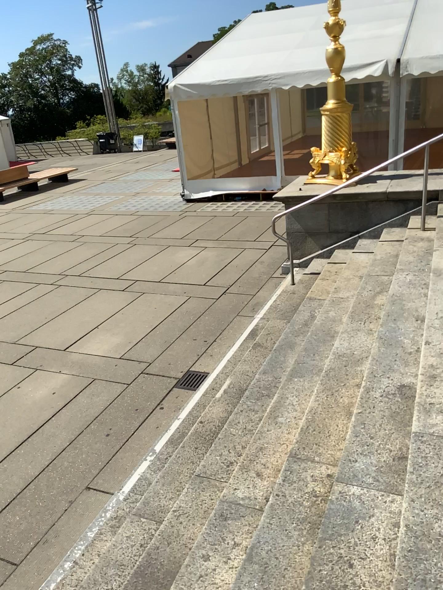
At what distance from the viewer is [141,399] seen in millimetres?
4441

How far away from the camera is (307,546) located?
2051 millimetres

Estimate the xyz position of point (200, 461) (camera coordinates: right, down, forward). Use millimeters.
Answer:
(-124, 1081, 3066)

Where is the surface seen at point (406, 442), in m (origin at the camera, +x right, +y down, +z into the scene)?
(0.87, 0.72, 2.29)

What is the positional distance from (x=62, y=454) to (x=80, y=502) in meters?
0.62

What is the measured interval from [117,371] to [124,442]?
4.06ft

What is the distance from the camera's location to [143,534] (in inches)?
104

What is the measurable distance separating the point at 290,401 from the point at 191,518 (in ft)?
3.35

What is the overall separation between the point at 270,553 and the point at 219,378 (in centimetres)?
228

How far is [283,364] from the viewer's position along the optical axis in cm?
385

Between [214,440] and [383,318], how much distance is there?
61.9 inches

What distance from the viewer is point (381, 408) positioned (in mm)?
2594

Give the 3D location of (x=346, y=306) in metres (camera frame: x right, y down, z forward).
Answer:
(1.11, 0.16, 4.32)

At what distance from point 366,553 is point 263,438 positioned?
1182 millimetres

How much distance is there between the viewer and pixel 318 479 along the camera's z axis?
2365mm

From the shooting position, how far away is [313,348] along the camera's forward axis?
3838mm

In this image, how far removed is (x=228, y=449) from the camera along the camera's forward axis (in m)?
3.05

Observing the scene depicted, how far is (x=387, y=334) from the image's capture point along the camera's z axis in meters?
3.40
